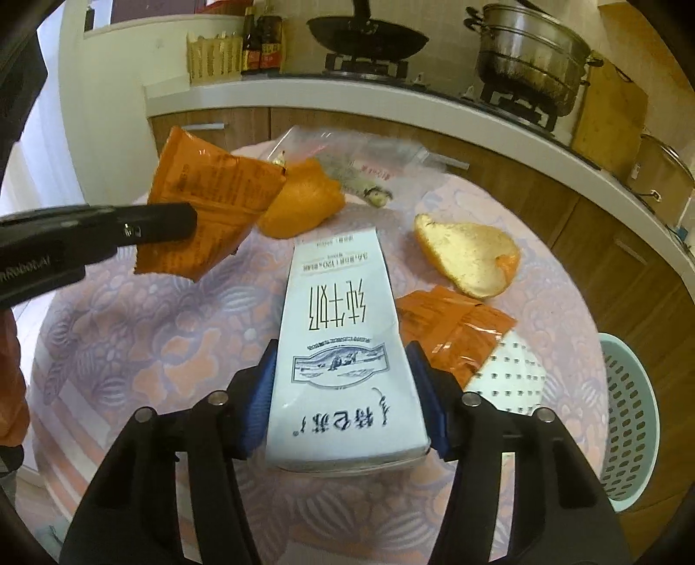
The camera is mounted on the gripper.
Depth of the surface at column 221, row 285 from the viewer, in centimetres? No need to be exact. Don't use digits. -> Nineteen centimetres.
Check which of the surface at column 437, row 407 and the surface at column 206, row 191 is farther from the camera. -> The surface at column 206, row 191.
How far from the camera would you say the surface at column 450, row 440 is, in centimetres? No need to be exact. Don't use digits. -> Six centimetres.
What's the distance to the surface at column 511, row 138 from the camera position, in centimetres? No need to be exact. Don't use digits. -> Thirty-one centimetres.
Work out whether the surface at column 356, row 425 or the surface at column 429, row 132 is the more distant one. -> The surface at column 429, row 132.
